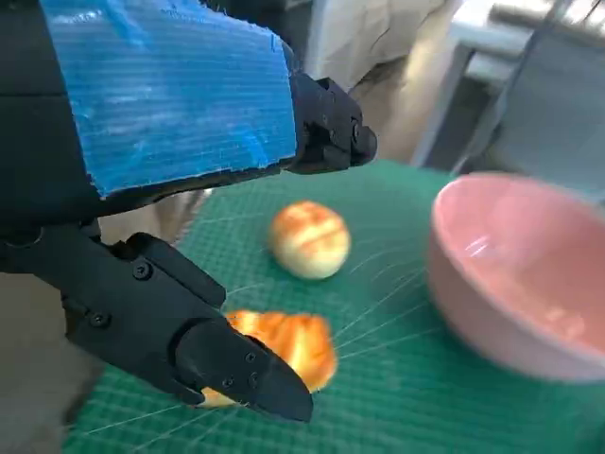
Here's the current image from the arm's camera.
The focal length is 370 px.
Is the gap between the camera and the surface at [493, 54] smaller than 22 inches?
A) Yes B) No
B

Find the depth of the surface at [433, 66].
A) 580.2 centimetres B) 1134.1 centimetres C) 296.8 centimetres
C

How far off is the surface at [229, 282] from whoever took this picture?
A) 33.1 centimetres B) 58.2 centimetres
A

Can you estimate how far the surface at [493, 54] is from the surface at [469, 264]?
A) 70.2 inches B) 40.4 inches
B

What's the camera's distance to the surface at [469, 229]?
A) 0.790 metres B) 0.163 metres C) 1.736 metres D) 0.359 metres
D

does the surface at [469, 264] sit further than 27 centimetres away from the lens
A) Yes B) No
A

